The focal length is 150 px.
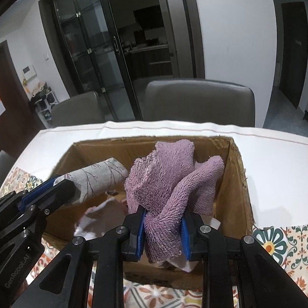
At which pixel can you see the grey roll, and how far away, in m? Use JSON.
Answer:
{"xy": [98, 181], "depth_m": 0.136}

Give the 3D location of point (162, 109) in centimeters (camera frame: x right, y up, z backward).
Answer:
(2.6, 14.9, -47.3)

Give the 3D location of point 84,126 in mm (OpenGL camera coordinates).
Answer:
(-296, 118, -565)

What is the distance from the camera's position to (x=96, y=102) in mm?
545

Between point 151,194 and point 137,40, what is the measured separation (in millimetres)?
3755

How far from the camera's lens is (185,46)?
96.6 centimetres

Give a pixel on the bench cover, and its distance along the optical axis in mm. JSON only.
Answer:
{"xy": [285, 171], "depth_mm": 240}

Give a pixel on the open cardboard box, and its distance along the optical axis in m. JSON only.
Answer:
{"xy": [238, 180], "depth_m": 0.119}

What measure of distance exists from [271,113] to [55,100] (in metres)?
2.953

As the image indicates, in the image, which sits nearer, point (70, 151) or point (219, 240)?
point (219, 240)

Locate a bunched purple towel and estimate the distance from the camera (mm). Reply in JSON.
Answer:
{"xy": [172, 180], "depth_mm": 110}

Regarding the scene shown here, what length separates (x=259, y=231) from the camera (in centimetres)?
18.0

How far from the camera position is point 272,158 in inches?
10.79

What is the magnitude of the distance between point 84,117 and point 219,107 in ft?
1.797

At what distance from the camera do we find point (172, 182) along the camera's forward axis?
0.359ft

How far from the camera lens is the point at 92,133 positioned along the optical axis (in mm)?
507

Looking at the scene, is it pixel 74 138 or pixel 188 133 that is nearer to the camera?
pixel 188 133

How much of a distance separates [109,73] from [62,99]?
791mm

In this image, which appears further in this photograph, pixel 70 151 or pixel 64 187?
pixel 70 151

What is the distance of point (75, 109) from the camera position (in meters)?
0.592

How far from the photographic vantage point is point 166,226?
0.085 m
